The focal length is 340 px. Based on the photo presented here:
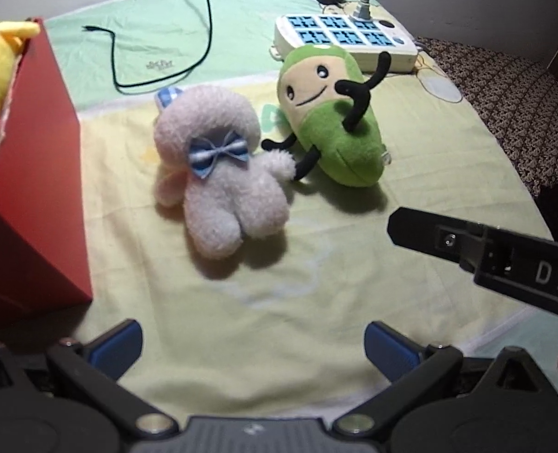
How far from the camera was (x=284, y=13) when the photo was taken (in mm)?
422

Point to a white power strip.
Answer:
(343, 38)

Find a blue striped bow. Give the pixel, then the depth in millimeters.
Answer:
(216, 153), 218 millimeters

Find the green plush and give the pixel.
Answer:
[334,119]

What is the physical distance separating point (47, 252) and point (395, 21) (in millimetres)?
550

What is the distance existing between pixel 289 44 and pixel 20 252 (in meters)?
0.319

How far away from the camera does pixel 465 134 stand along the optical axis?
1.100 ft

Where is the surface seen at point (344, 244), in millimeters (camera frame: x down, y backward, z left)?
(13, -253, -49)

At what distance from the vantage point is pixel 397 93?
0.354m

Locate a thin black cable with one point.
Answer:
[210,27]

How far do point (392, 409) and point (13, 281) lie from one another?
0.197 metres

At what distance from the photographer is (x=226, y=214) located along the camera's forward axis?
0.729ft

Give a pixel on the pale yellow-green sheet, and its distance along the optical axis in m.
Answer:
(407, 155), 0.307 m

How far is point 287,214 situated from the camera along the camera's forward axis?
0.229m

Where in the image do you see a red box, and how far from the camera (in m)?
[38,192], 0.159 m

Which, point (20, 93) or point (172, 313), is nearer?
point (20, 93)

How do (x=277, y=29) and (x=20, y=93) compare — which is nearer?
(x=20, y=93)

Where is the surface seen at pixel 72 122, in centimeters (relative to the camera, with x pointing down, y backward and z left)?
(-9.7, -26.1, 18.6)

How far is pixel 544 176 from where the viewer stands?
51.8cm

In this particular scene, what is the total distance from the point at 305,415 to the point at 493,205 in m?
0.260

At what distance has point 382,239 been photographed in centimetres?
25.9

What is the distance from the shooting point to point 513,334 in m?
0.228

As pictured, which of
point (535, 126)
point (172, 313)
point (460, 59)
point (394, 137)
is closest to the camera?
point (172, 313)
